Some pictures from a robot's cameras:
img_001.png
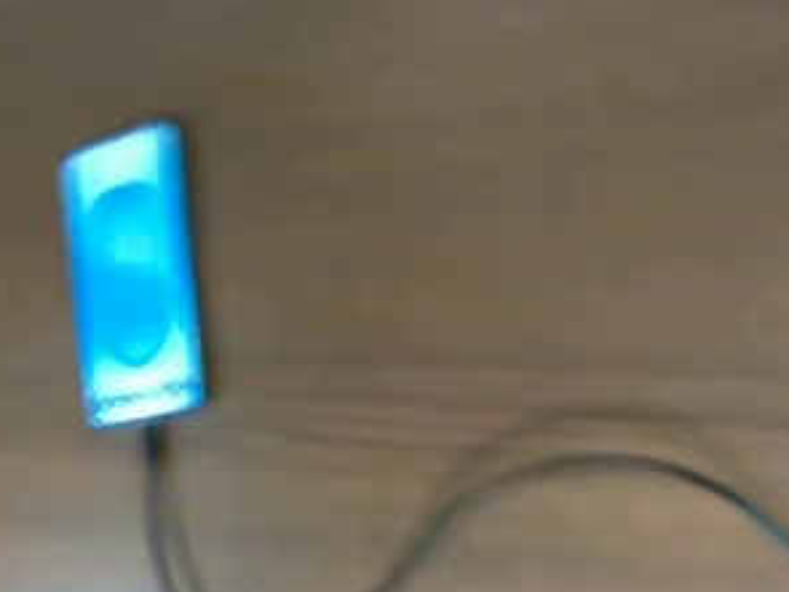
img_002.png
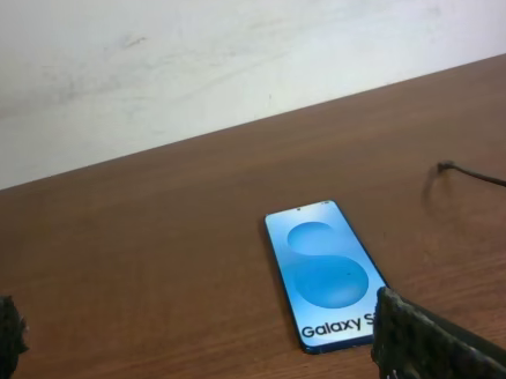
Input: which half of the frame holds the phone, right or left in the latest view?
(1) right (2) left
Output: 1
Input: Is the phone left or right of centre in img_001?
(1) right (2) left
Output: 2
